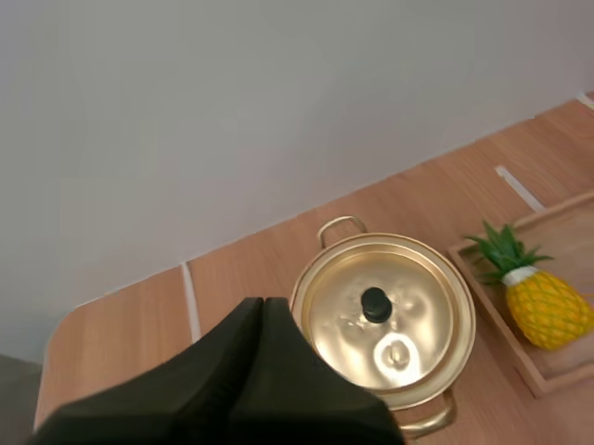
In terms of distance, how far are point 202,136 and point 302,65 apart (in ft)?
0.399

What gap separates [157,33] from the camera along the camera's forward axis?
282 millimetres

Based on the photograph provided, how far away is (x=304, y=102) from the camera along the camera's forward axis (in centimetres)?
37.5

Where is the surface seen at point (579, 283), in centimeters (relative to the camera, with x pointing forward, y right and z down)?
(36.1, 27.9, 6.2)

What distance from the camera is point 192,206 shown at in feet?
1.435

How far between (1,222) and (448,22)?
1.633 ft

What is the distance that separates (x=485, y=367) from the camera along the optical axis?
350mm

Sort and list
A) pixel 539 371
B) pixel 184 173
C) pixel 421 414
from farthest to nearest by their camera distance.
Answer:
1. pixel 184 173
2. pixel 539 371
3. pixel 421 414

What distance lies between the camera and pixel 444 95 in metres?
0.428

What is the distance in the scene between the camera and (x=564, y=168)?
0.448 meters

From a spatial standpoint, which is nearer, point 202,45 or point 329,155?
point 202,45

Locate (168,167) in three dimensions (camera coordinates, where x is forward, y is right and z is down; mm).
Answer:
(384, -144, -58)

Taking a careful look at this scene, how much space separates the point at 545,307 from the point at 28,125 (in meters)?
0.468

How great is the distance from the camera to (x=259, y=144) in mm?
398

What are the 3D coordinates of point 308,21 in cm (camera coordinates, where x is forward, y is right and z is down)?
(31.2, 0.4, -17.4)

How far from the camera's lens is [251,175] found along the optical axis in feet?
1.408

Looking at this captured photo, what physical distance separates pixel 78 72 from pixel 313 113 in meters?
0.216

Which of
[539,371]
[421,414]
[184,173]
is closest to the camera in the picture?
[421,414]

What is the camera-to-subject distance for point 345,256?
0.377m

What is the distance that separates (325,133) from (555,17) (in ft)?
0.916

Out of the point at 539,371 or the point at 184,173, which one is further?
the point at 184,173

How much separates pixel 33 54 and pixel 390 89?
0.324 meters

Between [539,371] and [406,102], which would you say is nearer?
[539,371]
